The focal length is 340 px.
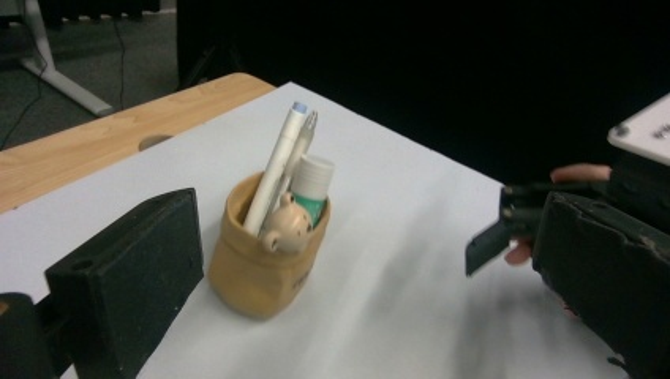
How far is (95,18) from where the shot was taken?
1925mm

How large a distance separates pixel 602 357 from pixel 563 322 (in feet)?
0.126

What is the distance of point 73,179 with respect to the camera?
0.324 m

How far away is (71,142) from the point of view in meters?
0.359

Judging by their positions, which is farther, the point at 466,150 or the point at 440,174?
the point at 466,150

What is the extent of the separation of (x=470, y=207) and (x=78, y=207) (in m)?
0.409

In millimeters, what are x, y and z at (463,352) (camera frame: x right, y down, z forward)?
(103, 131, 273)

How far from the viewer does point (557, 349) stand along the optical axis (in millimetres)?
300

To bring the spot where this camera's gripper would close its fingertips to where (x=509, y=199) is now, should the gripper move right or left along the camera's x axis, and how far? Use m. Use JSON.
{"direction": "right", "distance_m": 0.115}

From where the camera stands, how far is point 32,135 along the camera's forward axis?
1.180 metres

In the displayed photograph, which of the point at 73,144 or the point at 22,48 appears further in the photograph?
the point at 22,48

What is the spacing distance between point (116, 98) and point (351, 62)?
43.22 inches

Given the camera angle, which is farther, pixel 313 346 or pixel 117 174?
pixel 117 174

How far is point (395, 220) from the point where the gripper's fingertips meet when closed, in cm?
26.7

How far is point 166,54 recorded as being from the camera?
186.0 centimetres

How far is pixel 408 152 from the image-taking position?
49.3 centimetres

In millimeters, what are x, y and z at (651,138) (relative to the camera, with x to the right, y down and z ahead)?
(172, -28, 185)

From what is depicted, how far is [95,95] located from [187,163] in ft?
4.641

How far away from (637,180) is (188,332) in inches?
11.50

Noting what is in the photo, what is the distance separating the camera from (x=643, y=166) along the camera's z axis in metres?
0.189

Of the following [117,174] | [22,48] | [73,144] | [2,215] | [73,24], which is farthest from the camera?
[73,24]

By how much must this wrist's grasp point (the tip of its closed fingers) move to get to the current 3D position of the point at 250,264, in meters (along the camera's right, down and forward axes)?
(-0.063, 0.040, 0.104)

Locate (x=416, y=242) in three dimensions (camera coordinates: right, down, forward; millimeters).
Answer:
(84, 54, 356)

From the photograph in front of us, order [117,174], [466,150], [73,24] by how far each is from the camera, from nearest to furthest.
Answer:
[117,174] < [466,150] < [73,24]

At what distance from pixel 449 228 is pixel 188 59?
1340 mm

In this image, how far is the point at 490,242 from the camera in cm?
22.2

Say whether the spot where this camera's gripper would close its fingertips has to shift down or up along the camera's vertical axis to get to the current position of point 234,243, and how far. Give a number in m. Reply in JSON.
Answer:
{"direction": "down", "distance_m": 0.026}
